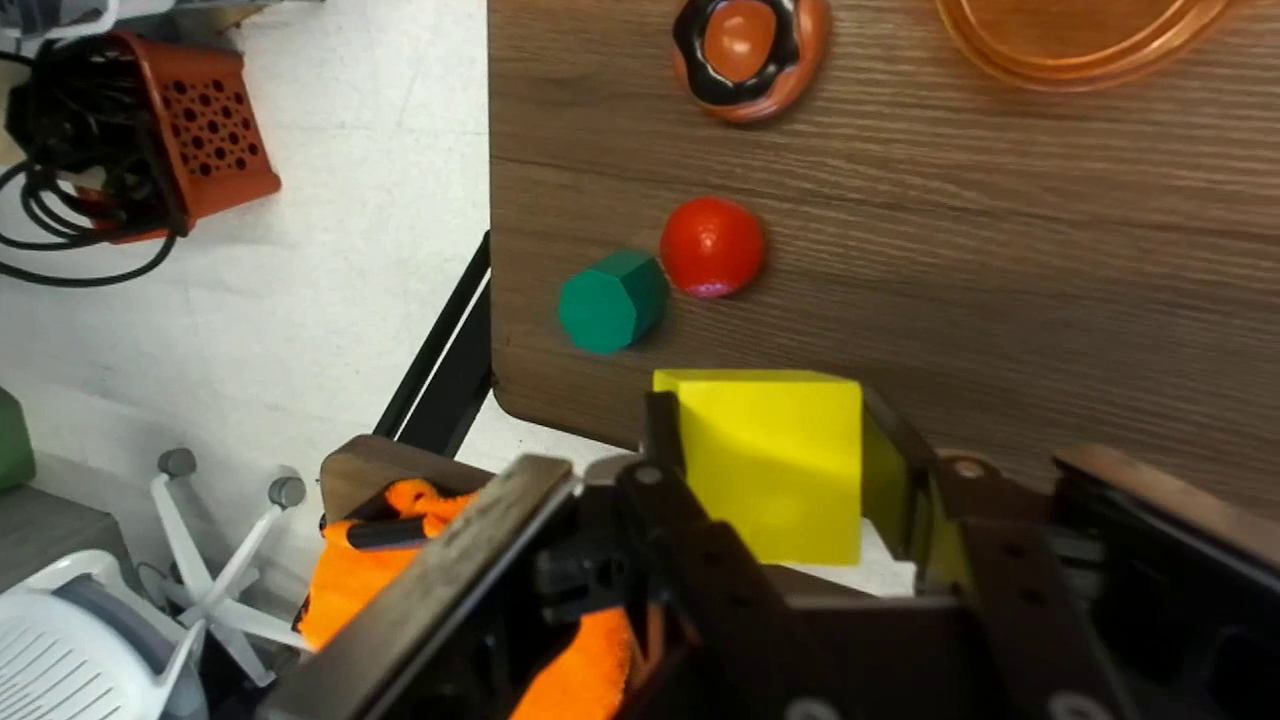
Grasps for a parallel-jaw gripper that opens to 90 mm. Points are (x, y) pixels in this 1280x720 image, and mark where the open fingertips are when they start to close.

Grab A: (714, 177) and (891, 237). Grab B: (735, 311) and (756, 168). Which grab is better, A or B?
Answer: B

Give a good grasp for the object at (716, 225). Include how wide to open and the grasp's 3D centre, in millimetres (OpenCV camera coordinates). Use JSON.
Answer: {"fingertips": [[676, 179], [764, 296]], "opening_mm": 63, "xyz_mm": [36, -53, 317]}

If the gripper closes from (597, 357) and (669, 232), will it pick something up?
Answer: Yes

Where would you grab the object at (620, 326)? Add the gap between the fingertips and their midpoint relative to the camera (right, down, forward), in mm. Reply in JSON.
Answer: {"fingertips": [[587, 241], [661, 346]], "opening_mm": 61, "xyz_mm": [-6, -31, 345]}

